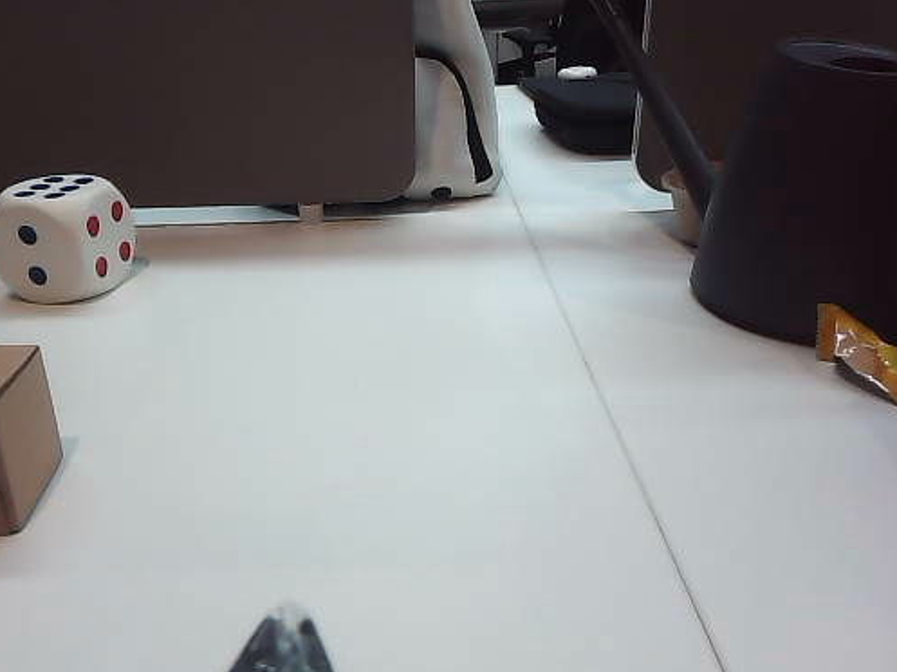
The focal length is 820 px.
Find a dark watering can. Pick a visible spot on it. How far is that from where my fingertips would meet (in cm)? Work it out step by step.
Where the fingertips would meet: at (287, 620), depth ~ 9.6 cm
Dark watering can: at (823, 186), depth ~ 49.1 cm
Ahead = object depth - fingertip depth = 49.1 - 9.6 = 39.5 cm
Right of the fingertips ~ 28.3 cm
Down from the fingertips ~ -10.5 cm
Straight-line distance = sqrt(ahead**2 + right**2 + down**2) = sqrt(39.5**2 + 28.3**2 + (-10.5)**2) = 49.7 cm
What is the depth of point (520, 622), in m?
0.32
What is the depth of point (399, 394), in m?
0.48
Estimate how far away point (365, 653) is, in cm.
31.0
